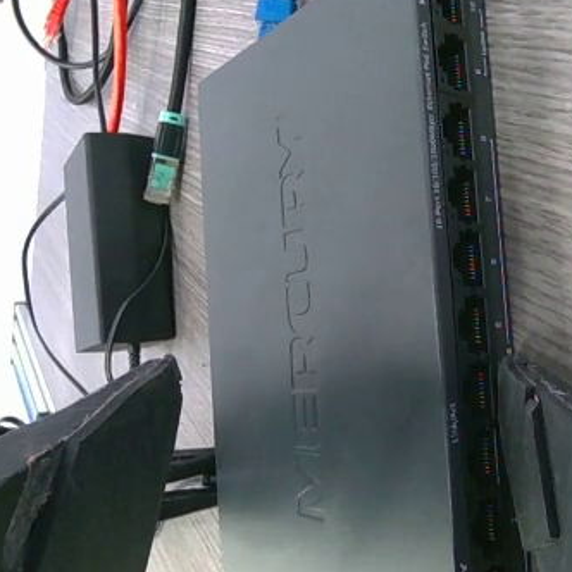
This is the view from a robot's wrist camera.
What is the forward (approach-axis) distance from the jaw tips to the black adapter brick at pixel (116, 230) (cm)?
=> approximately 15.3 cm
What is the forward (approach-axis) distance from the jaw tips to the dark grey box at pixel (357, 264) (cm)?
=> approximately 2.4 cm
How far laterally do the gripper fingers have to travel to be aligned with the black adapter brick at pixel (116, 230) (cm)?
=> 11.2 cm to the left
